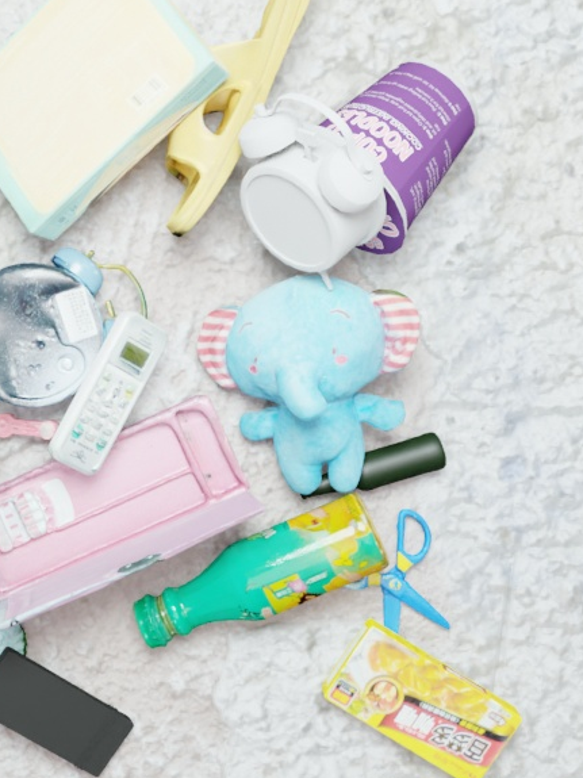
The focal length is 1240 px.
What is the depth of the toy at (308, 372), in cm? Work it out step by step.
Opposite edges: (197, 344), (417, 344)
Actual size ≈ 17.8 cm
Size in the image = 417 − 197 = 220 px
Distance = focal length × actual size ÷ size in the image = 1240 × 17.8 ÷ 220 = 100.3 cm
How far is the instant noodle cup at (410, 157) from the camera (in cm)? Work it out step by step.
Opposite edges: (460, 89), (359, 249)
Actual size ≈ 15.2 cm
Size in the image = √((460 − 359)² + (249 − 89)²) = 189 px
Distance = focal length × actual size ÷ size in the image = 1240 × 15.2 ÷ 189 = 99.7 cm
